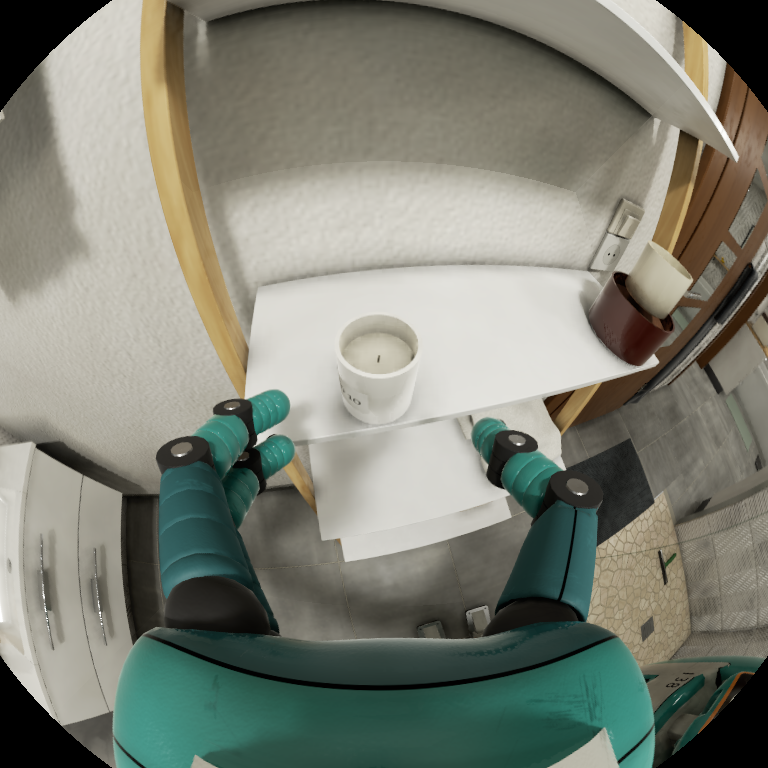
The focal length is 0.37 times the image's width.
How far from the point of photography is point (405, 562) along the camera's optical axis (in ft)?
3.243

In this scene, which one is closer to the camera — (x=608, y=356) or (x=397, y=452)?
(x=608, y=356)

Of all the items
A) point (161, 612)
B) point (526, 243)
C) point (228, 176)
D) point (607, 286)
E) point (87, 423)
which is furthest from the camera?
point (161, 612)

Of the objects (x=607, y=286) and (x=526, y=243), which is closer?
(x=607, y=286)

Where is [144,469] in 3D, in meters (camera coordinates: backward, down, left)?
(-0.736, 0.310, 0.868)

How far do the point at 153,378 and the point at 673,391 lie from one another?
3.126 metres

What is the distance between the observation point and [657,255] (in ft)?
0.633

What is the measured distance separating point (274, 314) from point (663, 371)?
1.840m

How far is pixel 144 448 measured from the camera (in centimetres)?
61.4

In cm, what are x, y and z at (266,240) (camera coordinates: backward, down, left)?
(-28.3, -16.8, 13.7)

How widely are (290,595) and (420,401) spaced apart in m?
1.130

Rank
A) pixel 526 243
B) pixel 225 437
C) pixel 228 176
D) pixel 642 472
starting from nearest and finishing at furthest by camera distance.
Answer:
pixel 225 437 < pixel 228 176 < pixel 526 243 < pixel 642 472

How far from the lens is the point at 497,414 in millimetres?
567

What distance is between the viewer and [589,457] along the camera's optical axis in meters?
1.242

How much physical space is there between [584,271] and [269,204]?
525 mm

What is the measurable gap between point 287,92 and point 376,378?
0.277m

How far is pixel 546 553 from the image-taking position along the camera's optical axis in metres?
0.050

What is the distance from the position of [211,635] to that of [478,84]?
0.386 meters

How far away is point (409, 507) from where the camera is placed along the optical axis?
0.518 m

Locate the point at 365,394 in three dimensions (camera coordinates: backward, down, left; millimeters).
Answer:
(-192, 7, 13)

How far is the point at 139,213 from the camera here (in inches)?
7.54

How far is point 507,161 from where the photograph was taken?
0.797ft
